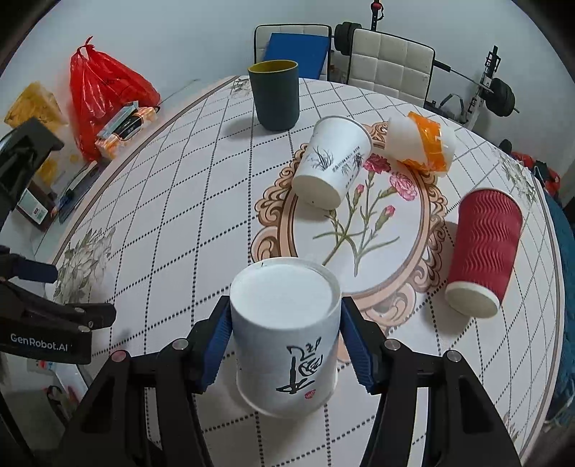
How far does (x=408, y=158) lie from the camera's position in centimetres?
20.5

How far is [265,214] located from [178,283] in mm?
106

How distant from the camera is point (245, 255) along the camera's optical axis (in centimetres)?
19.5

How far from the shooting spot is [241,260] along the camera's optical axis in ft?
0.632

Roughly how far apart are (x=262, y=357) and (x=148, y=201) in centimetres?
24.8

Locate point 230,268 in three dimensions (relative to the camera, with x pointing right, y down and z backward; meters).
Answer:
(-0.048, 0.021, -0.189)

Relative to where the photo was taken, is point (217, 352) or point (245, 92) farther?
point (245, 92)

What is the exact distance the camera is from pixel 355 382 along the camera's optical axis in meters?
0.137

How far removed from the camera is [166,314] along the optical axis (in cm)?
17.1

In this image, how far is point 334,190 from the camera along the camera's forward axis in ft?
0.582

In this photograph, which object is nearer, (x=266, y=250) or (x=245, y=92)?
(x=266, y=250)

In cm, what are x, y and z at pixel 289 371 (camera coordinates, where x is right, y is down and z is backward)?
(0.2, 5.6, -8.6)

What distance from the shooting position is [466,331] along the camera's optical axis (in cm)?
14.1

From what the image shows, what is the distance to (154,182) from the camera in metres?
0.257

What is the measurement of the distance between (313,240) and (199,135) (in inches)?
9.95

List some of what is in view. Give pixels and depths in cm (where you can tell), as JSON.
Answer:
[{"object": "round table", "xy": [180, 201], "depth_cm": 23.3}, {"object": "white paper cup", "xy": [286, 334], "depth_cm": 8.1}, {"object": "red bag", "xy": [104, 93]}, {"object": "red ribbed cup", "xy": [482, 252]}, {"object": "dark green cup", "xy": [275, 95], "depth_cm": 23.6}, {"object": "orange-and-white cup", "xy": [421, 146], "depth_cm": 18.5}]

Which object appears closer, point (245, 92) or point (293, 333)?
point (293, 333)

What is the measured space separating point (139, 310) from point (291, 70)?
1.044 ft
